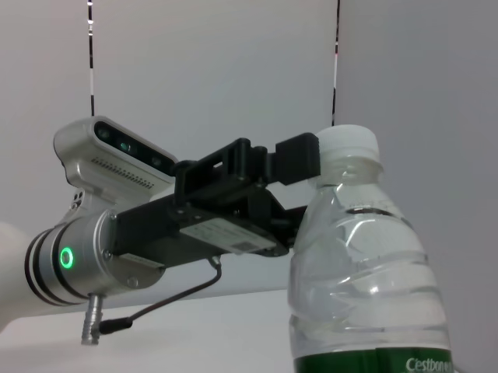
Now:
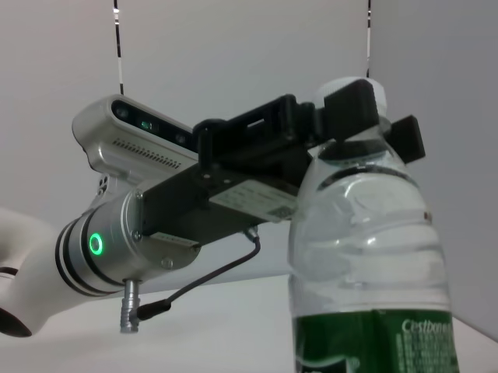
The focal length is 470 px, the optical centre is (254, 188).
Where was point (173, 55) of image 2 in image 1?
[145, 70]
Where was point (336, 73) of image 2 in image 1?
[305, 96]
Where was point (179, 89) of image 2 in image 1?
[150, 104]
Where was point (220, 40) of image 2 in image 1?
[193, 58]
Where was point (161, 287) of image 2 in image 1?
[123, 303]
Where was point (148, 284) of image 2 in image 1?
[111, 299]
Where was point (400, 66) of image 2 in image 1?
[364, 92]
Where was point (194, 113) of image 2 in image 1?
[165, 127]
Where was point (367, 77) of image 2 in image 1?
[334, 101]
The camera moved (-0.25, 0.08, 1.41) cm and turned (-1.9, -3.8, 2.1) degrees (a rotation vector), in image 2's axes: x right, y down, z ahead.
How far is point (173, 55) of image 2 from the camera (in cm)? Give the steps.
Same point in image 1: (145, 70)
Lens distortion: small
With the camera's turn undone = (145, 70) rotated by (1.9, 3.8, -2.1) degrees = (172, 58)
Shift in y = 58 - 55 = 3 px, too small to triangulate
Depth by eye ~ 71.2 cm
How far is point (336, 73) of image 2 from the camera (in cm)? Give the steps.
Same point in image 1: (305, 96)
Lens distortion: small
With the camera's turn undone = (305, 96) rotated by (1.9, 3.8, -2.1) degrees = (334, 76)
Shift in y = 76 - 73 = 3 px, too small to triangulate
Depth by eye ~ 79.1 cm
